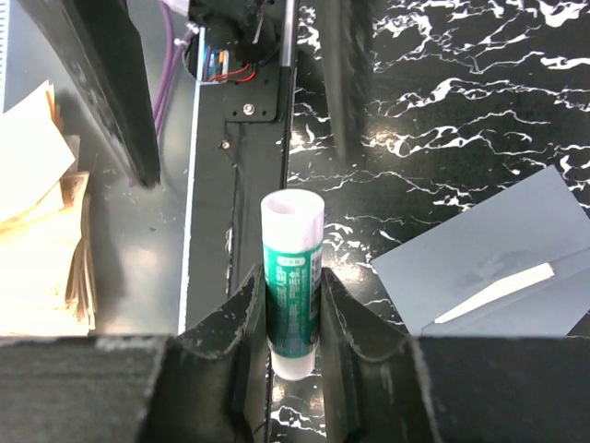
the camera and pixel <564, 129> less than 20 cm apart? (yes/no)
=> no
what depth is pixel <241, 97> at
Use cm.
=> The camera is 45.9 cm from pixel <241, 97>.
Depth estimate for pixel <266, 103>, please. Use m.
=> Approximately 0.449 m.
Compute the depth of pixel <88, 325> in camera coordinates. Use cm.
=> I'd say 49.2 cm.
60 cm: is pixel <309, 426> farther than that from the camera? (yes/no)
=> no
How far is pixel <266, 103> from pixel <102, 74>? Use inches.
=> Roughly 15.1 in in a straight line.
